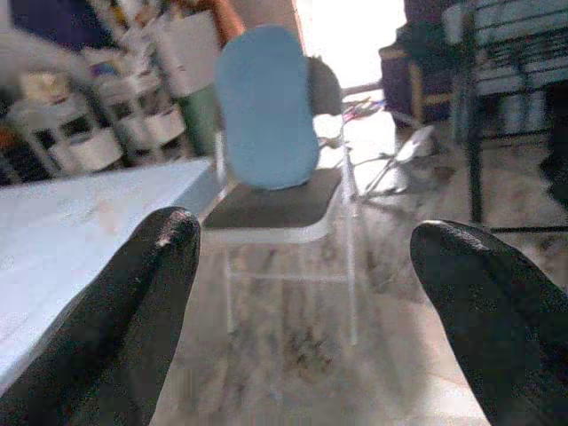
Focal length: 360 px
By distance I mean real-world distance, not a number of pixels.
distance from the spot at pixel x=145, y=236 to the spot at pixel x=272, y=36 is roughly 100 cm
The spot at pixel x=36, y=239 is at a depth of 42 cm.
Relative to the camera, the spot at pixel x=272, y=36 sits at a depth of 96 cm.
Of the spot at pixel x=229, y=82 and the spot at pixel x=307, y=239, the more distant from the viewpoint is the spot at pixel x=229, y=82.
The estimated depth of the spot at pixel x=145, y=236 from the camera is 8 cm.
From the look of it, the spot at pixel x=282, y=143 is 100 cm from the camera.
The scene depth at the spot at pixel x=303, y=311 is 112 cm.
